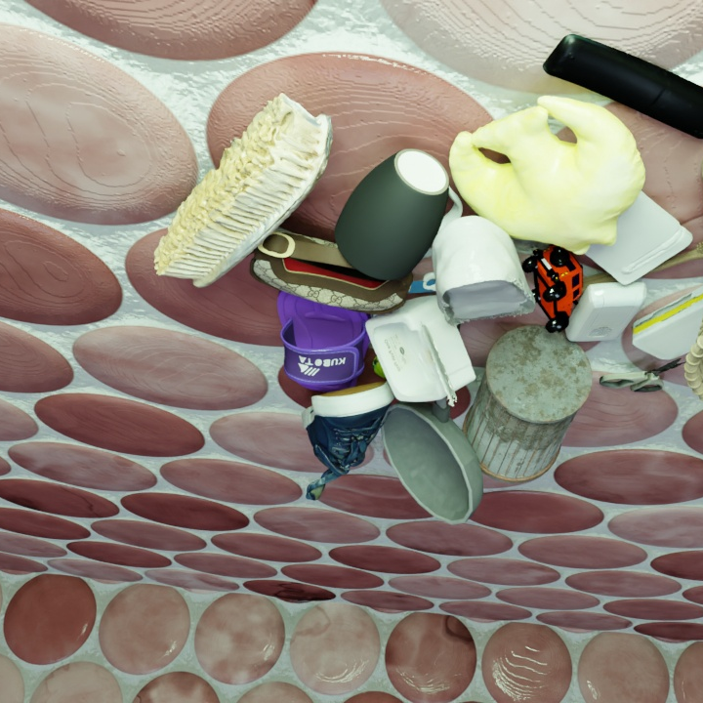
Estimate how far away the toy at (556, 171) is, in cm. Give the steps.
Edge pixels: (450, 174), (645, 174)
Real size across the view ≈ 16.3 cm
Apparent size = 645 - 450 = 195 px
Focal length ≈ 900 px
Distance = focal length * real size / apparent size = 900 * 16.3 / 195 = 75.2 cm
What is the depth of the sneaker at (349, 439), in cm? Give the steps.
Edge pixels: (367, 384), (311, 499)
Real size across the view ≈ 16.7 cm
Apparent size = sqrt((367 - 311)^2 + (499 - 384)^2) = 128 px
Distance = focal length * real size / apparent size = 900 * 16.7 / 128 = 117.4 cm
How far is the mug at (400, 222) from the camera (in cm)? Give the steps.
Edge pixels: (430, 154), (360, 272)
Real size across the view ≈ 12.2 cm
Apparent size = sqrt((430 - 360)^2 + (272 - 154)^2) = 137 px
Distance = focal length * real size / apparent size = 900 * 12.2 / 137 = 80.1 cm
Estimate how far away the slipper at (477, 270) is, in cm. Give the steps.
Edge pixels: (477, 215), (477, 320)
Real size across the view ≈ 9.9 cm
Apparent size = 320 - 215 = 105 px
Distance = focal length * real size / apparent size = 900 * 9.9 / 105 = 84.9 cm
